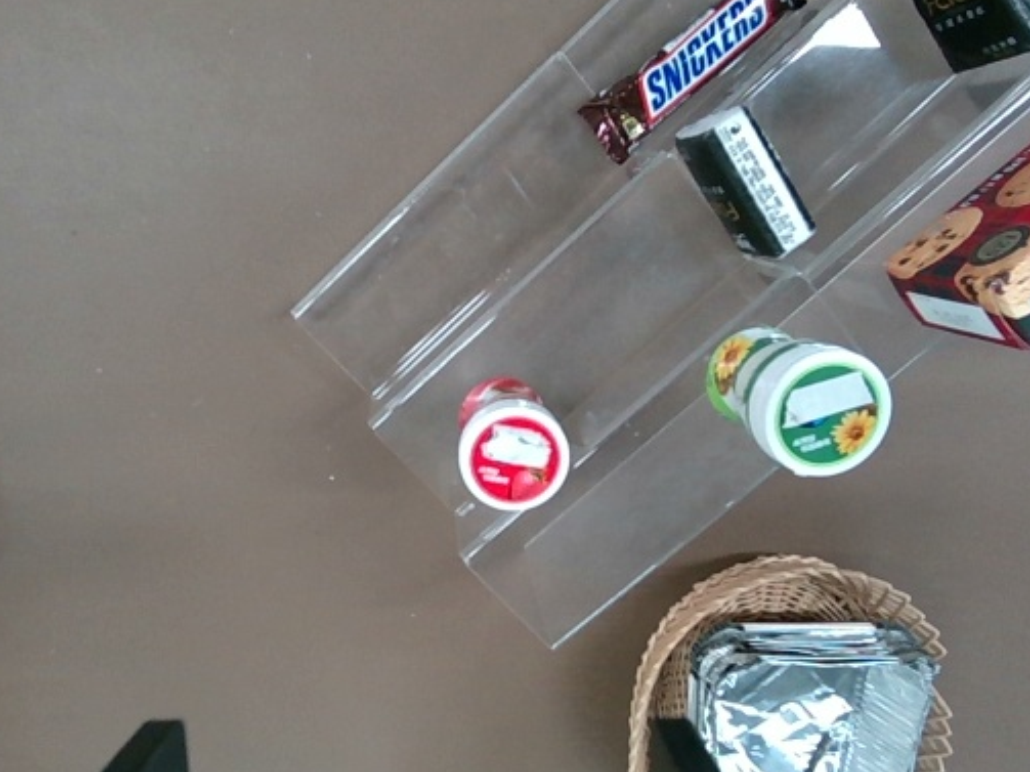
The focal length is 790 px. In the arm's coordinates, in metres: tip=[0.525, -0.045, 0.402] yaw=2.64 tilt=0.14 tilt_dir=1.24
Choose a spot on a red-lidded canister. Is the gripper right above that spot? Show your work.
Red-lidded canister: pixel (515, 451)
Going straight down, the gripper lands at: (444, 372)
Error right in the image ≈ 0.036 m
Error up in the image ≈ -0.011 m
Image right, in the arm's axes = (cos(yaw), sin(yaw)) = (cos(2.64), sin(2.64)) = (-0.877, 0.481)
Image up, in the arm's axes = (-sin(yaw), cos(yaw)) = (-0.481, -0.877)
Move = error right · image right + error up · image up = 0.036 · (-0.877, 0.481) + (-0.011) · (-0.481, -0.877) = (-0.026, 0.027) m
Target = tip + move = (0.525, -0.045) + (-0.026, 0.027) = (0.499, -0.018) m
Length of the move = √((-0.026)² + 0.027²) = 0.037 m
Lined up (within 0.02 m)? 0.037 ≥ 0.02, so no
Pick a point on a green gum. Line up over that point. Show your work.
Green gum: pixel (801, 400)
Going straight down, the gripper lands at: (444, 372)
Error right in the image ≈ 0.150 m
Error up in the image ≈ 0.024 m (measured in the arm's xy plane; from this camera angle, the point appears below the landing spot)
Image right, in the arm's axes = (cos(yaw), sin(yaw)) = (cos(2.64), sin(2.64)) = (-0.877, 0.481)
Image up, in the arm's axes = (-sin(yaw), cos(yaw)) = (-0.481, -0.877)
Move = error right · image right + error up · image up = 0.150 · (-0.877, 0.481) + 0.024 · (-0.481, -0.877) = (-0.143, 0.051) m
Target = tip + move = (0.525, -0.045) + (-0.143, 0.051) = (0.382, 0.006) m
Length of the move = √((-0.143)² + 0.051²) = 0.152 m
Lined up to begin with (within 0.02 m)? 0.152 ≥ 0.02, so no
